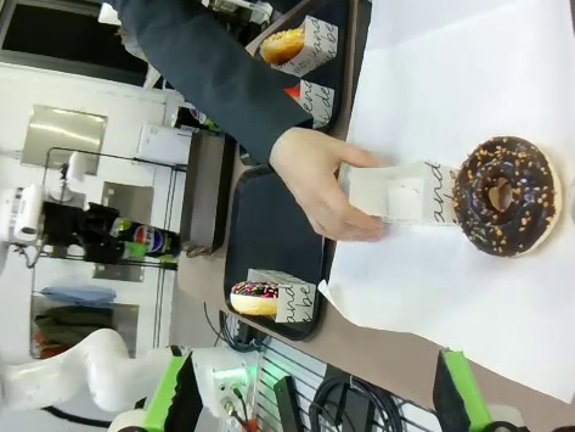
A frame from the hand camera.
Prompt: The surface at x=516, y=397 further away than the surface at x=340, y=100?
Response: no

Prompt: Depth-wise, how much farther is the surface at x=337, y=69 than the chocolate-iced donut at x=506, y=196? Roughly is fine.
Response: approximately 0.26 meters

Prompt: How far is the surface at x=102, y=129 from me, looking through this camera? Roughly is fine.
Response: approximately 3.42 meters

